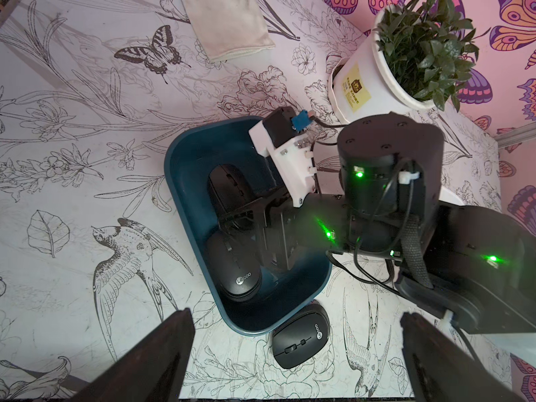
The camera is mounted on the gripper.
(1) Horizontally in the image, which side of the yellow label is the gripper on?
A. right
B. left
Solution: B. left
(2) Should the gripper translate right or left in the image frame to increase separation from the dark blue storage box at 209,145?
A. left
B. right
Solution: B. right
(3) Would the fingertips stop short of the yellow label with the gripper advancing 0.5 m?
A. No
B. Yes
Solution: A. No
